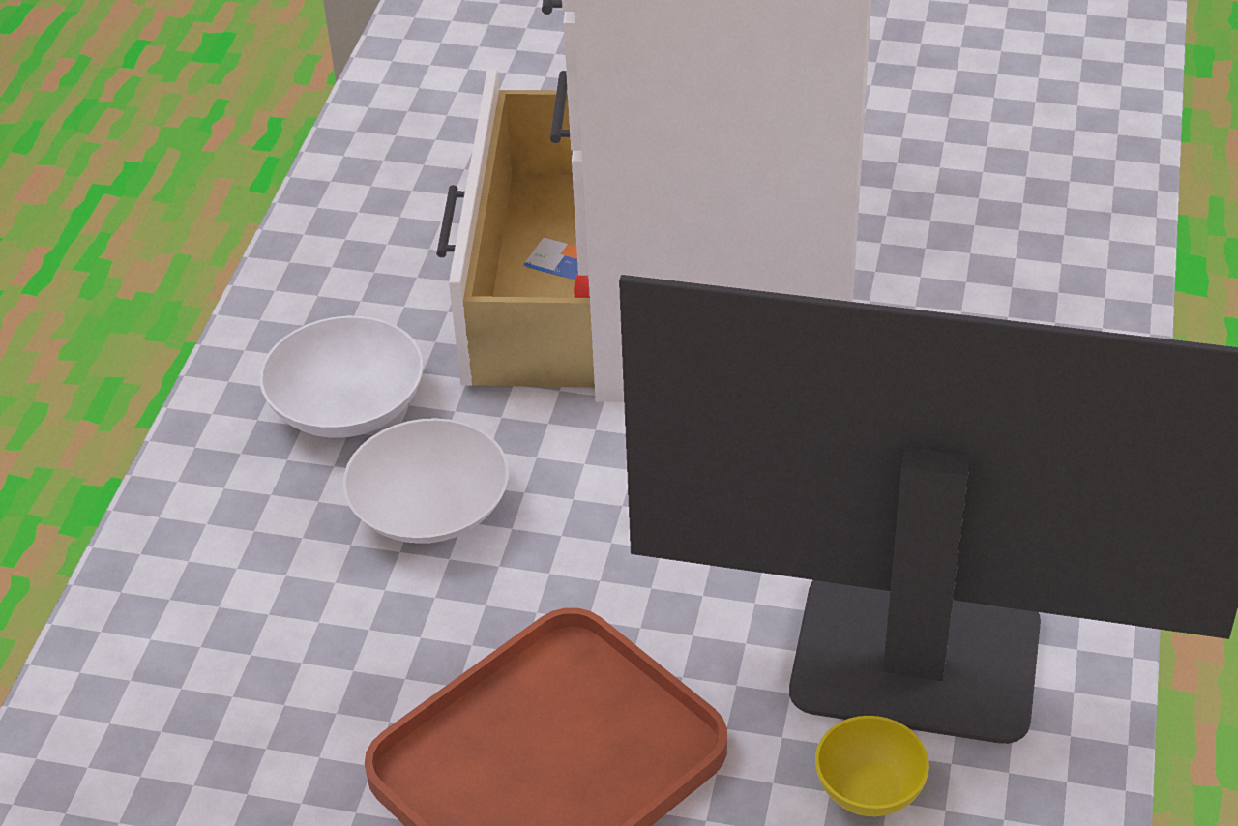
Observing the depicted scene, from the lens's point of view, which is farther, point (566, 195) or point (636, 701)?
point (566, 195)

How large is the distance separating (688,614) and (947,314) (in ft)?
1.565

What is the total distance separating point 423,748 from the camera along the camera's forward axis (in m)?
1.878

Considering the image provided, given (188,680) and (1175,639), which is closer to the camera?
(188,680)

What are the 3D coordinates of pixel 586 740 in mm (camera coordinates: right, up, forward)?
(-29, -296, 1878)

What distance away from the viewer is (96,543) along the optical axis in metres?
2.076

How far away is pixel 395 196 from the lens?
2.462 metres

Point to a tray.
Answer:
(550, 736)

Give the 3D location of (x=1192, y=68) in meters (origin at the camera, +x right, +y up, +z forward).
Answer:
(1.146, 0.690, 4.153)

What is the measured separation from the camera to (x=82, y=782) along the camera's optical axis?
1866 mm

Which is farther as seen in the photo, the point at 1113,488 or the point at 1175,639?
the point at 1175,639

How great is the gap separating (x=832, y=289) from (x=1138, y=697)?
496mm

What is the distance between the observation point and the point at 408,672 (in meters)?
1.945

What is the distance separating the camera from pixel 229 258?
3.820m

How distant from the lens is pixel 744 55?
1.884 meters

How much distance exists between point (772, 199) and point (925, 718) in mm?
513

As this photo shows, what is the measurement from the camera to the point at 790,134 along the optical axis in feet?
6.373

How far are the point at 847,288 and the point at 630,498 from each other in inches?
14.19
